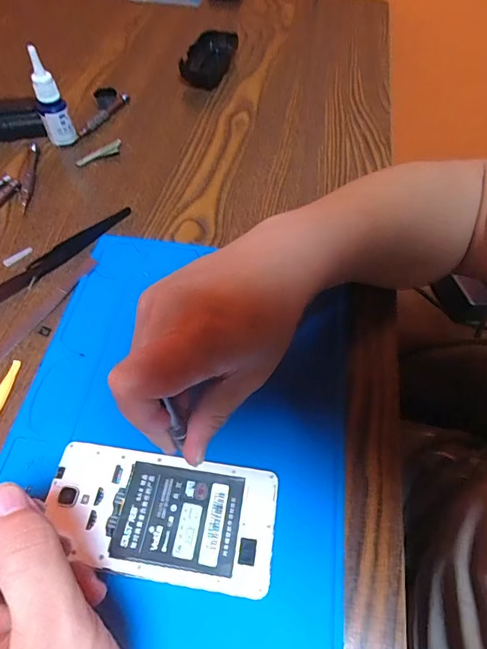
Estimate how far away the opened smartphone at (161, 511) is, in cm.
26.0
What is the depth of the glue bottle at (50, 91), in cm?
43.9
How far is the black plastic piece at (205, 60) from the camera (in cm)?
56.5
